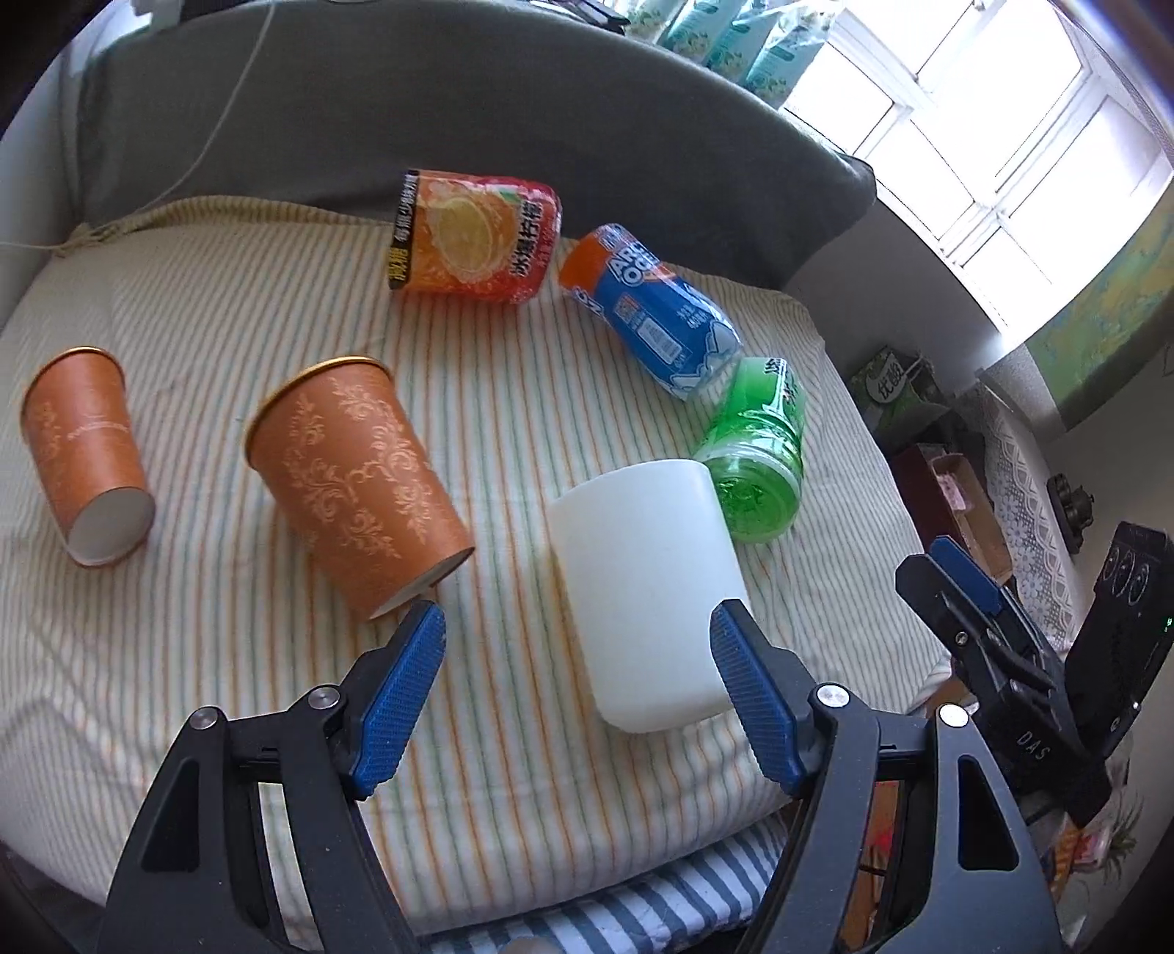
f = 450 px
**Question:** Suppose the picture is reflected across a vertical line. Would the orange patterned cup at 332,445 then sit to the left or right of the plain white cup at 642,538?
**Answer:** right

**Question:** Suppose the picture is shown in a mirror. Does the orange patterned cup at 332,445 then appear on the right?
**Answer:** yes

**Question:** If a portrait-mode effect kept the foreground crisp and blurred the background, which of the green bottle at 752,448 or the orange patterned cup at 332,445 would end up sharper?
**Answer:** the orange patterned cup

